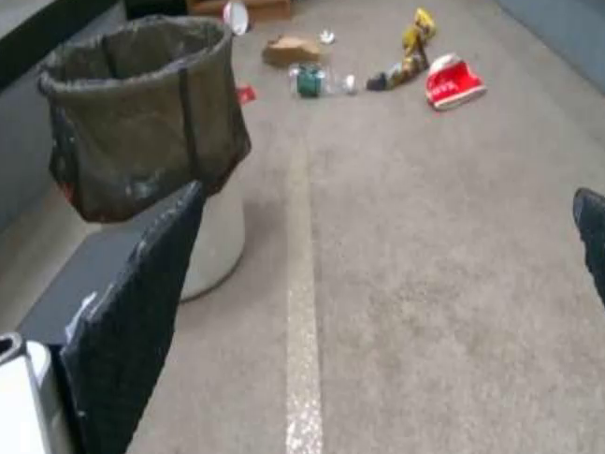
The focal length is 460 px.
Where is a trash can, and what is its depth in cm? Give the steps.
Pixel: (144, 124)
Edge pixels: (51, 133), (237, 101)
Apparent size = sqrt((237 - 51)^2 + (133 - 101)^2) = 189 px
True size ≈ 22.2 cm
Depth = focal length * true size / apparent size = 460 * 22.2 / 189 = 54.0 cm
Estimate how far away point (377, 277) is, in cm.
62.6
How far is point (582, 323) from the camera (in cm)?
53.2
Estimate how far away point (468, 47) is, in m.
1.292
